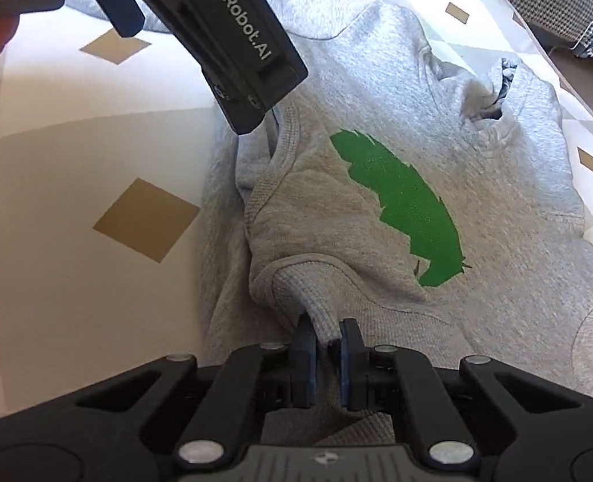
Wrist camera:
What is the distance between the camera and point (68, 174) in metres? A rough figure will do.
0.22
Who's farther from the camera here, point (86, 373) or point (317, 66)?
point (317, 66)
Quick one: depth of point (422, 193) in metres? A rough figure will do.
0.29
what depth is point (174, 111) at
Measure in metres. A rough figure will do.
0.28
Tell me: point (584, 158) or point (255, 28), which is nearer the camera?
point (255, 28)
